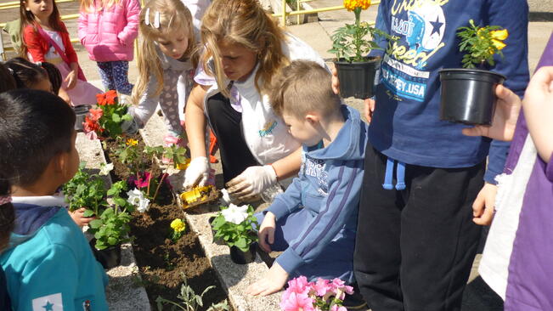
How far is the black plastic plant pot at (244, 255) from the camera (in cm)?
246.3
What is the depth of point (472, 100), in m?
1.526
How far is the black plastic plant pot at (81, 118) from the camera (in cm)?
369.9
